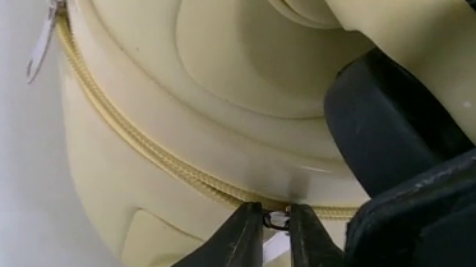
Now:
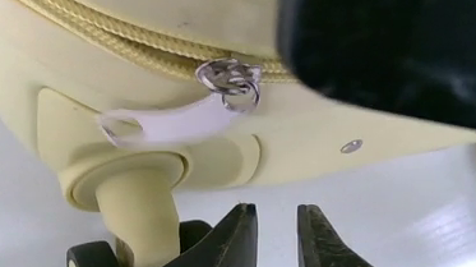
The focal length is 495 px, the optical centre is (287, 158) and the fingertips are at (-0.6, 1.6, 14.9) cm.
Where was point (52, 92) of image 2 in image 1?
[148, 214]
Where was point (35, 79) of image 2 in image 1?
[135, 203]
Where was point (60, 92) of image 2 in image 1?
[154, 214]
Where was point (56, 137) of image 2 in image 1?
[141, 246]
